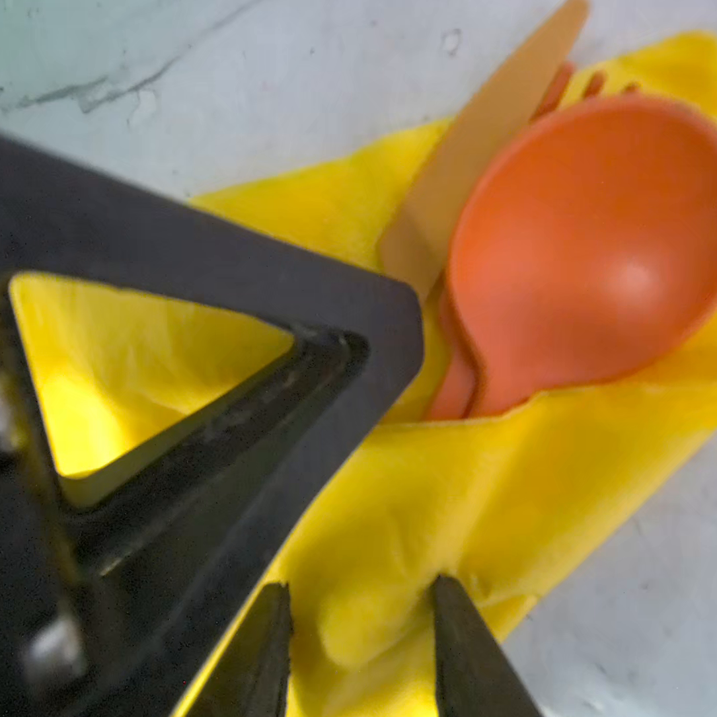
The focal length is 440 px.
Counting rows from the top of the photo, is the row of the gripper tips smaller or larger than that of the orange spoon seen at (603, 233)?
larger
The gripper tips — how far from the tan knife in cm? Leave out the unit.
7.2
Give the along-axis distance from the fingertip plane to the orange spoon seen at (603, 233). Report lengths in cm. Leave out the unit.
0.8
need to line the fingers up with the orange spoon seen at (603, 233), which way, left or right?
right
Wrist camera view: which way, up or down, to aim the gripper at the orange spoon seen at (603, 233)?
up
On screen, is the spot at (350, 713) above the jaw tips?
no
